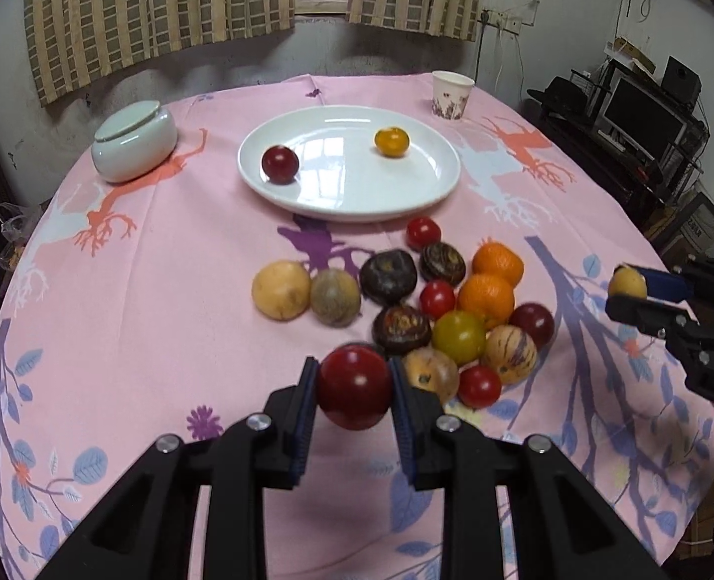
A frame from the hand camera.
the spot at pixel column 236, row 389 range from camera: 19 centimeters
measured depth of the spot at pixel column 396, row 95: 49 centimeters
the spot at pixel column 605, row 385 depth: 20 centimeters
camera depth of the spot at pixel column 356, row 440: 18 centimeters
